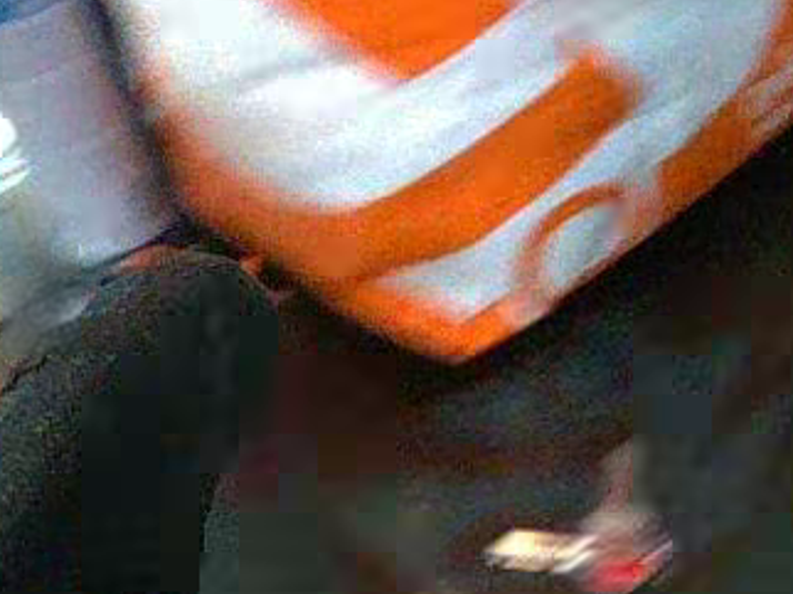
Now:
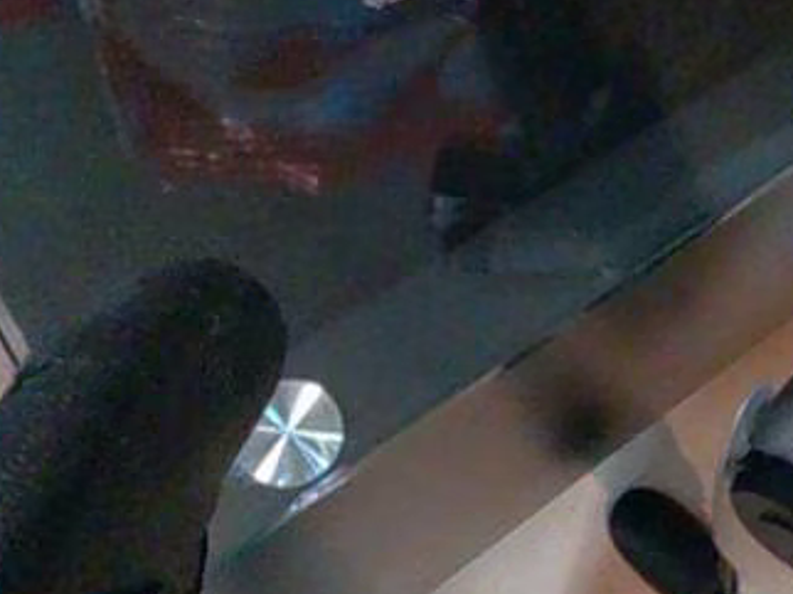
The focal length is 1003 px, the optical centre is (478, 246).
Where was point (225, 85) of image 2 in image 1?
out of view
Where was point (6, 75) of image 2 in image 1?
out of view
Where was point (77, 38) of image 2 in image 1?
out of view
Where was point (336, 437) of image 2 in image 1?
out of view
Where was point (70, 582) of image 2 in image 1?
on the gripper
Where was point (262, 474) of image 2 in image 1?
out of view
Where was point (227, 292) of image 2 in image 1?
on the gripper
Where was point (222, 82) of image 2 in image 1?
out of view
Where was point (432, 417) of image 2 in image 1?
out of view
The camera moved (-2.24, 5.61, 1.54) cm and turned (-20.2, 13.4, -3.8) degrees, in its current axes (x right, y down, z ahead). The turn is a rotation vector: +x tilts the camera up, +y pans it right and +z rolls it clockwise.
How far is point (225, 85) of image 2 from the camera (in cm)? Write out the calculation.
Match in image 1: out of view, so can't triangulate
Depth ≈ 30.8 cm
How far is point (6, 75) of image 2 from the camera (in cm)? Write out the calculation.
Match in image 1: out of view, so can't triangulate
Depth ≈ 30.3 cm
